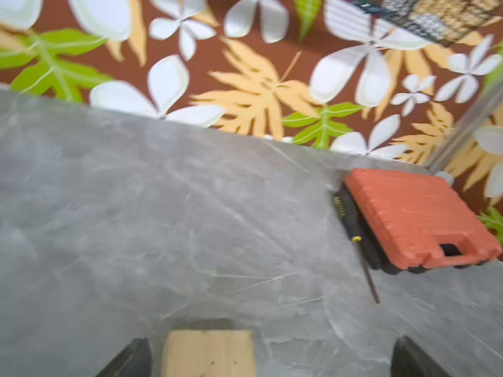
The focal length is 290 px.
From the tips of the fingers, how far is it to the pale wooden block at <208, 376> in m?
about 0.185 metres
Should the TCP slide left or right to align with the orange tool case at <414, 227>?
right
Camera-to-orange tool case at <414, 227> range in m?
about 0.472 metres
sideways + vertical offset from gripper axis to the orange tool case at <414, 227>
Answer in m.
0.239 metres right / 0.172 metres down
